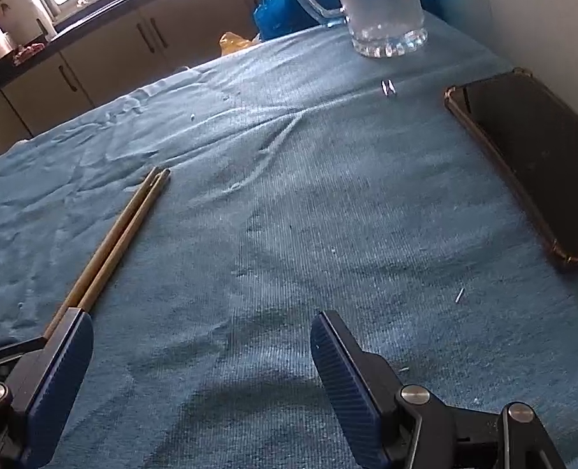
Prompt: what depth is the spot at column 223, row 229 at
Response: Approx. 23.0 cm.

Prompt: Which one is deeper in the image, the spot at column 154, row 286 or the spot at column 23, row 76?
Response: The spot at column 23, row 76.

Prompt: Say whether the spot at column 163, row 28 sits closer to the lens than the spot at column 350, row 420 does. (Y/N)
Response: N.

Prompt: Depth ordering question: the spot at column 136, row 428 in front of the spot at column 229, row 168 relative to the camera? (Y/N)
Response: Y.

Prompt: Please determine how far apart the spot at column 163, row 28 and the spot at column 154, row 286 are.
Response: Approx. 130.8 cm.

